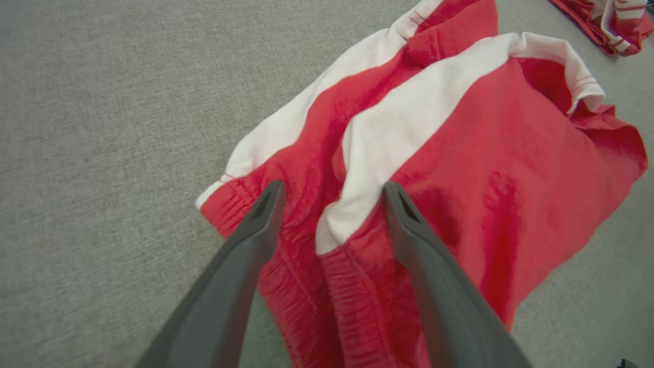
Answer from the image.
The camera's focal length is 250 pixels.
(1) What's the camera's distance to the spot at column 62, row 181 (millimeters)? Roughly is fine.
Solution: 107 mm.
(2) what depth is the spot at column 512, row 236 at
Give it in millimeters. Roughly is fine.
Solution: About 120 mm from the camera.
(3) what depth is the spot at column 71, row 262 at
Give it in millimeters. Roughly is fine.
Solution: The depth is 98 mm.
(4) Can you tell how far the spot at column 264, row 102 is from the camera (millimeters)? Roughly is fine.
Solution: Roughly 142 mm.
